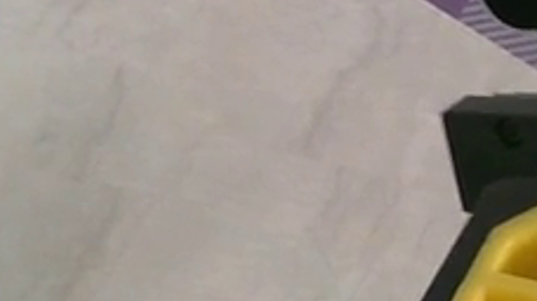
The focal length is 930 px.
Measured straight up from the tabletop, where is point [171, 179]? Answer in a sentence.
Its height is 0.0 centimeters.

